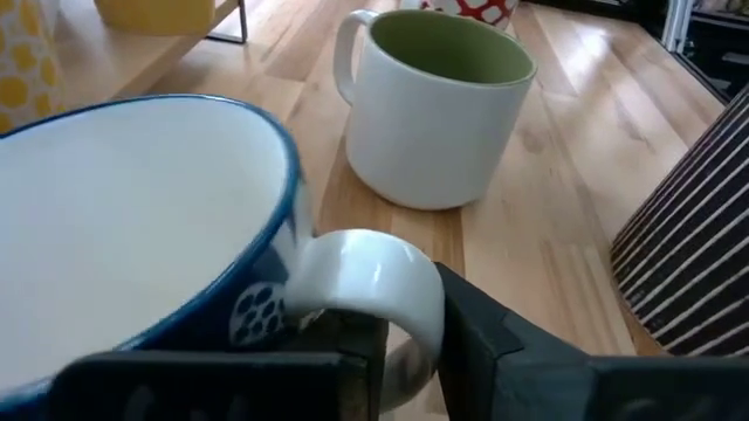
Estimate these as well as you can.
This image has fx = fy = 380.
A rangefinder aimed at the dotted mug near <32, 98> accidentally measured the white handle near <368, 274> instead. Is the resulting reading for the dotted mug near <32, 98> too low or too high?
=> too low
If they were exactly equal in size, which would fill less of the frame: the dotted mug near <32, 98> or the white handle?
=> the dotted mug
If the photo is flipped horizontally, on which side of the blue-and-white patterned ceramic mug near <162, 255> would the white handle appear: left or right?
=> left
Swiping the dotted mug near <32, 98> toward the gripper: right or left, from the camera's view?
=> right
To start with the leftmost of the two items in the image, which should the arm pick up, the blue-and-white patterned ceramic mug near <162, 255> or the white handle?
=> the blue-and-white patterned ceramic mug
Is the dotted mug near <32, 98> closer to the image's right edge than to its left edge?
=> no
